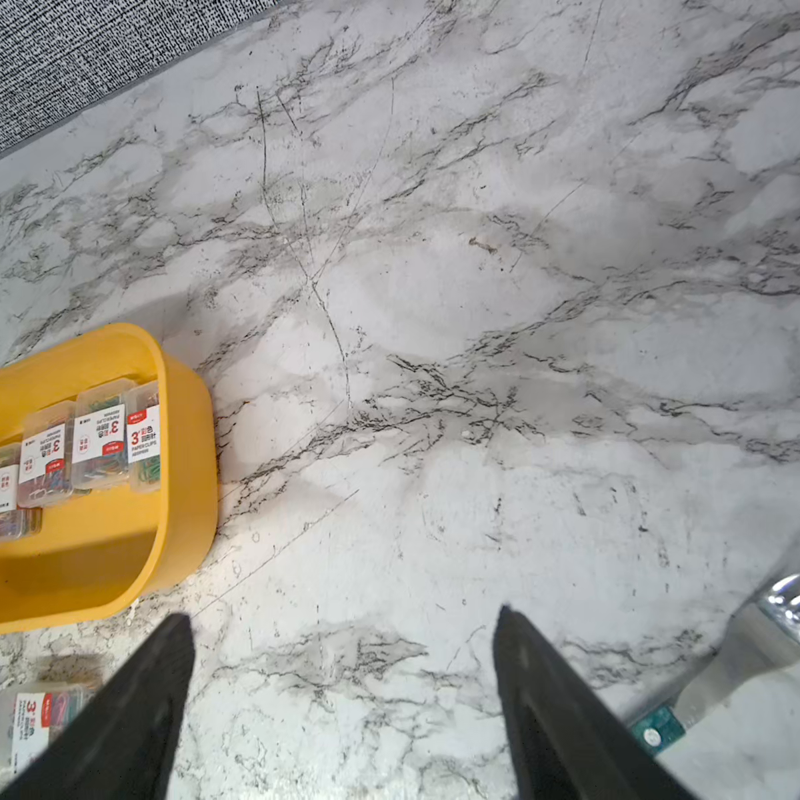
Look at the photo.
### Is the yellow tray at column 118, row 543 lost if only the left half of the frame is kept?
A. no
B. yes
A

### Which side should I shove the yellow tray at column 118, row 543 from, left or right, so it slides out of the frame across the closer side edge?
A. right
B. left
A

